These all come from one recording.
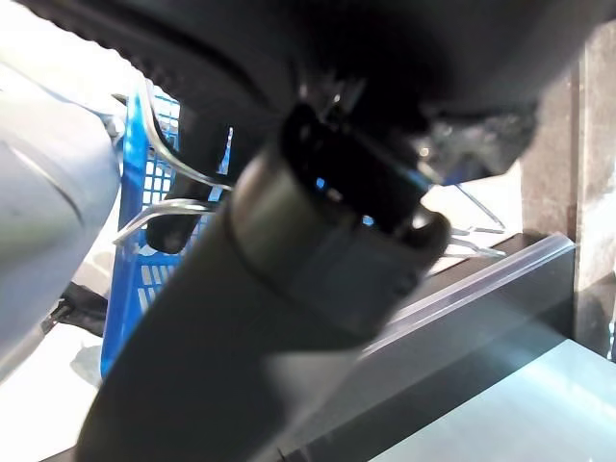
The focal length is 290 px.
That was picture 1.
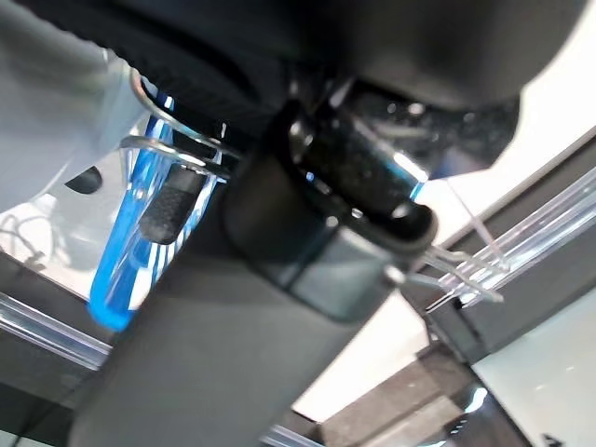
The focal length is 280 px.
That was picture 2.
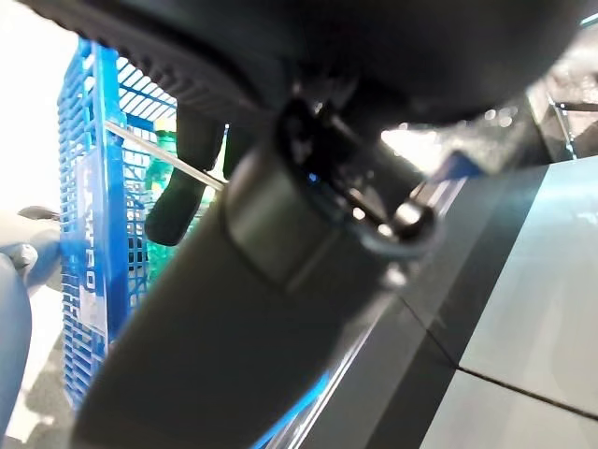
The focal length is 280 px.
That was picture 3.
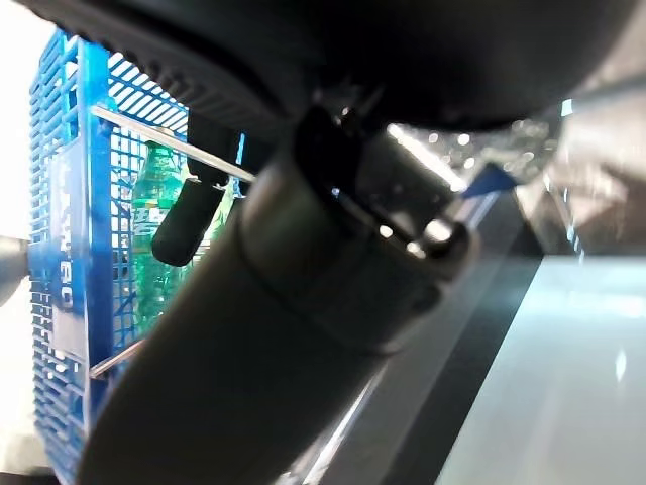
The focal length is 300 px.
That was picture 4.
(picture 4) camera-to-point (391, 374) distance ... 0.56 m
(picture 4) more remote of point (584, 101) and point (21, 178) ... Point (584, 101)
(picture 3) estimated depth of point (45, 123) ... 0.43 m
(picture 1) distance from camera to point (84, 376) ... 0.54 m
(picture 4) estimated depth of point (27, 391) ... 0.40 m
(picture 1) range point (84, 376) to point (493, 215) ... 0.98 m
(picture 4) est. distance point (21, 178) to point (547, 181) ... 1.12 m
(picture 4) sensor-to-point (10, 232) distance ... 0.39 m
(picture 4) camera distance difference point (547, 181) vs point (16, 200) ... 0.45 m
